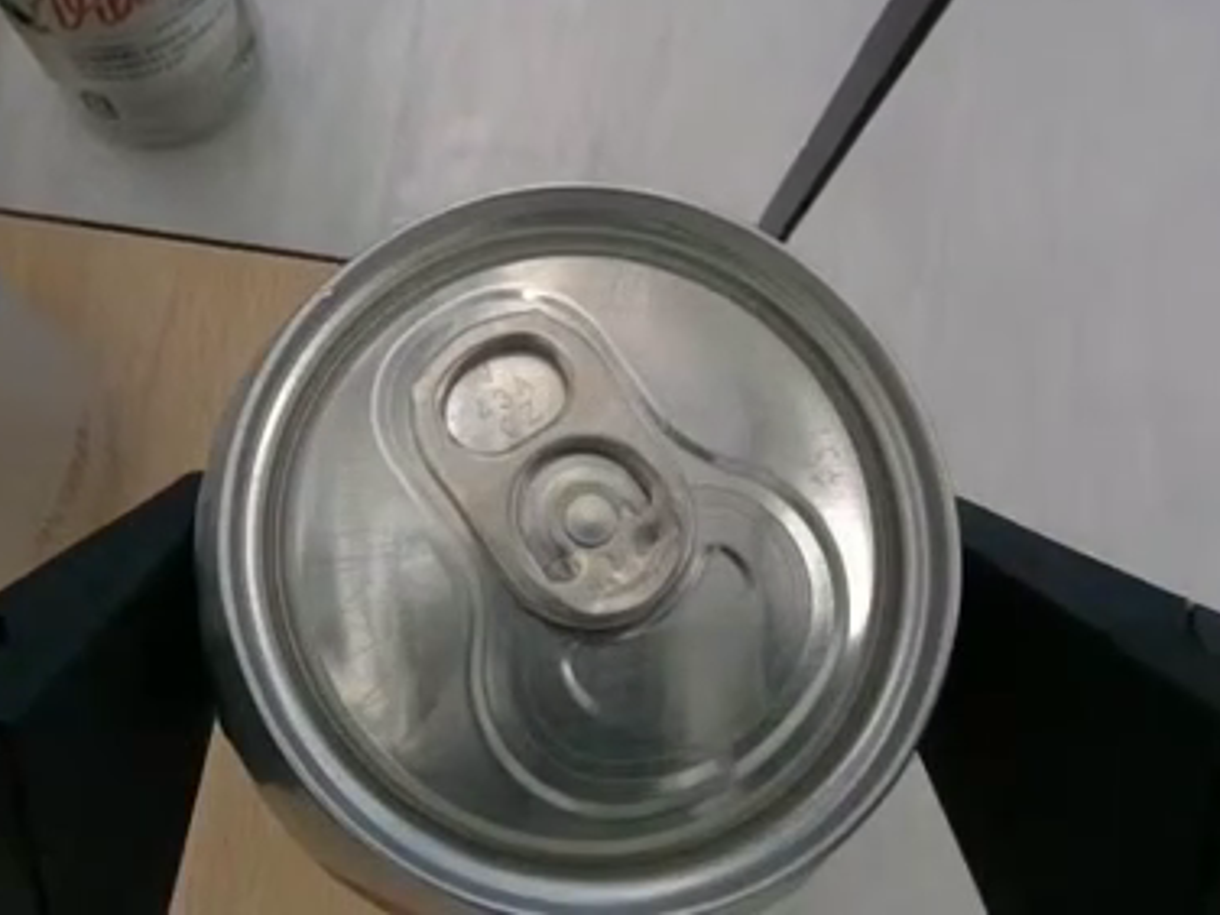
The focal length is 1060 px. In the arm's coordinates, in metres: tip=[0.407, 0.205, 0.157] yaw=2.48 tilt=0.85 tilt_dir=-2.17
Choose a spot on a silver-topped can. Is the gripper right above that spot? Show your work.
Silver-topped can: at (579, 514)
Spot straight below the gripper: (552, 525)
Error right in the picture ≈ 0.002 m
Error up in the picture ≈ -0.009 m
Picture right, in the arm's axes = (cos(yaw), sin(yaw)) = (cos(2.48), sin(2.48)) = (-0.789, 0.614)
Picture up, in the arm's axes = (-sin(yaw), cos(yaw)) = (-0.614, -0.789)
Move = error right × picture right + error up × picture up = 0.002 × (-0.789, 0.614) + (-0.009) × (-0.614, -0.789) = (0.004, 0.008) m
Target = tip + move = (0.407, 0.205) + (0.004, 0.008) = (0.411, 0.213) m
Distance to move = √(0.004² + 0.008²) = 0.009 m
Lined up (within 0.02 m)? 0.009 < 0.02, so yes
